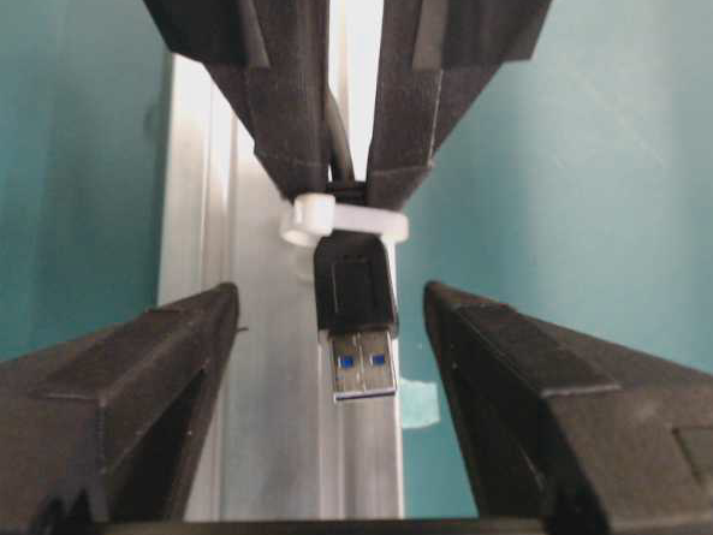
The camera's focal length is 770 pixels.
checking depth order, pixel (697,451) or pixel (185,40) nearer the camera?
pixel (697,451)
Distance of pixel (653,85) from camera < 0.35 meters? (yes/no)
Yes
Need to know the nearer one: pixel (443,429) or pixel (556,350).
pixel (556,350)
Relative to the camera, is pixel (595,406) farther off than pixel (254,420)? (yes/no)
No
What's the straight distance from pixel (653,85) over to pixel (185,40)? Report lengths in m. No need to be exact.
0.18
